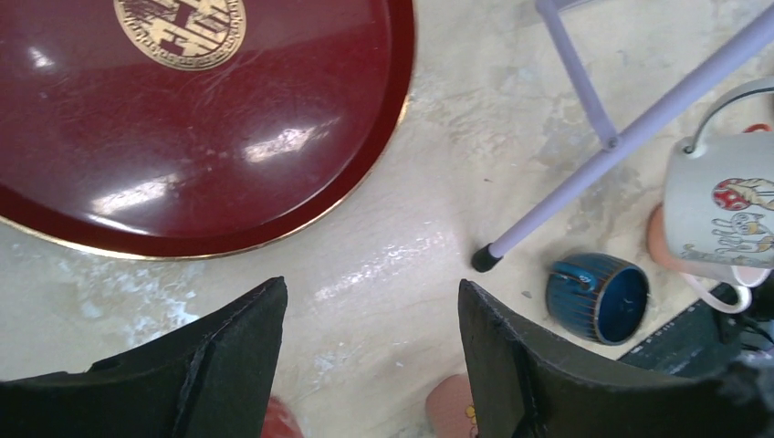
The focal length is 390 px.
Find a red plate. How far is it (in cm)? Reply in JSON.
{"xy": [200, 113], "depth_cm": 24.8}
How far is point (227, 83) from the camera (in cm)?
25.3
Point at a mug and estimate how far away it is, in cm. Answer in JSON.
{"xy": [598, 285], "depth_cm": 34.7}
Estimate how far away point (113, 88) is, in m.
0.228
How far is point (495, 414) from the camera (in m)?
0.097
